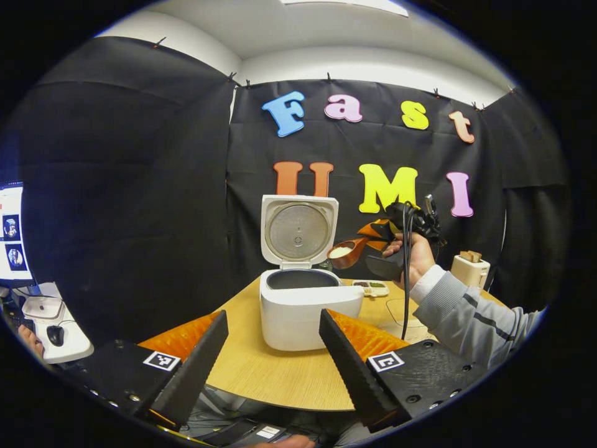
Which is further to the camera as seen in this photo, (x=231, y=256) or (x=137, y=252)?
(x=231, y=256)

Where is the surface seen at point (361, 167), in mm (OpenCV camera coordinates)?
(328, -330, 947)

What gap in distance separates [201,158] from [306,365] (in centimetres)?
99.0

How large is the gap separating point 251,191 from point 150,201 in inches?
20.47

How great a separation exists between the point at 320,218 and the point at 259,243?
543mm

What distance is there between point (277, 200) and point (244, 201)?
0.520m

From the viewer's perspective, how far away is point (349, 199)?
97.0 cm

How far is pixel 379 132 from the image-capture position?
35.54 inches

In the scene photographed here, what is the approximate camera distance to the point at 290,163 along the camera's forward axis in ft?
3.294

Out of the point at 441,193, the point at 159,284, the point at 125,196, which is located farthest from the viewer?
the point at 441,193

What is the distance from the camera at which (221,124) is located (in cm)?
90.5

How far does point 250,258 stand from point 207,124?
85.5 centimetres

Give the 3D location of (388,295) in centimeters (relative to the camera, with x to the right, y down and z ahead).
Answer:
(35.0, 30.6, 65.7)

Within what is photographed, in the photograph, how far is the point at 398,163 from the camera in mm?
896

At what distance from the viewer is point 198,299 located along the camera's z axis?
32.66 inches

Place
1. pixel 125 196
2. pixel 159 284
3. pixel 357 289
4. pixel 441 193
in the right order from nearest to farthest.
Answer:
pixel 357 289, pixel 125 196, pixel 159 284, pixel 441 193

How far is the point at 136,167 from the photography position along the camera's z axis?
53.7 cm

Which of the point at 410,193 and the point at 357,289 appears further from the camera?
the point at 410,193

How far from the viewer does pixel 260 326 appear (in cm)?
44.8

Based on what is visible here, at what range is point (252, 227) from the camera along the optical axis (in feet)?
3.380

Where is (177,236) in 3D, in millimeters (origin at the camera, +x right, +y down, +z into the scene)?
(-522, 62, 745)

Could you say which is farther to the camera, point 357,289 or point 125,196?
point 125,196

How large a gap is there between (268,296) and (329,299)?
11.0cm
